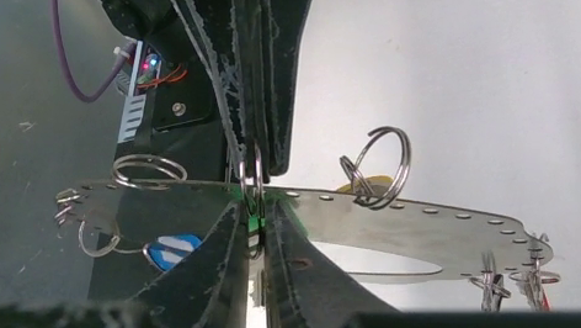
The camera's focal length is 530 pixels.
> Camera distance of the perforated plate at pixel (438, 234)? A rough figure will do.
about 155 mm
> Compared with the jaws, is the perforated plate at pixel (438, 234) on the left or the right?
right
